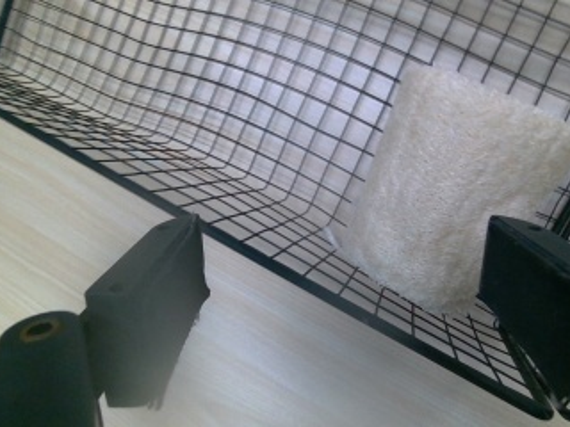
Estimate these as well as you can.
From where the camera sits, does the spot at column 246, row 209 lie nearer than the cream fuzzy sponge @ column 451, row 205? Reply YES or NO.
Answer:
NO
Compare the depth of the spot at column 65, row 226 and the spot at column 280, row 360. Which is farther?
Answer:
the spot at column 65, row 226
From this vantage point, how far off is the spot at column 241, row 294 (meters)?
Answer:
0.220m
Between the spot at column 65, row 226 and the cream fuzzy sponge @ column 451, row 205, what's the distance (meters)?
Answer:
0.246m
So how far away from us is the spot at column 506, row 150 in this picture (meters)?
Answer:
0.115m
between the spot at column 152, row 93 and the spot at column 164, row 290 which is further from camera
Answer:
the spot at column 152, row 93
